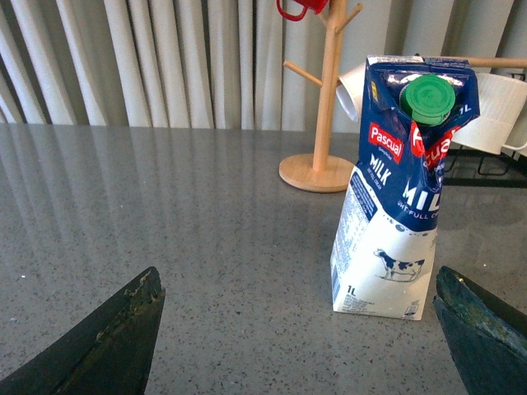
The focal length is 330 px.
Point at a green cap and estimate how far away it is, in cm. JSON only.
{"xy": [429, 96], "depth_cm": 20.0}
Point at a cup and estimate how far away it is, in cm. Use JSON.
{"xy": [502, 94], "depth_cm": 42.8}
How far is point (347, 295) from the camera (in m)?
0.269
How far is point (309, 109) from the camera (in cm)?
71.4
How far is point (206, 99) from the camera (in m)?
0.697
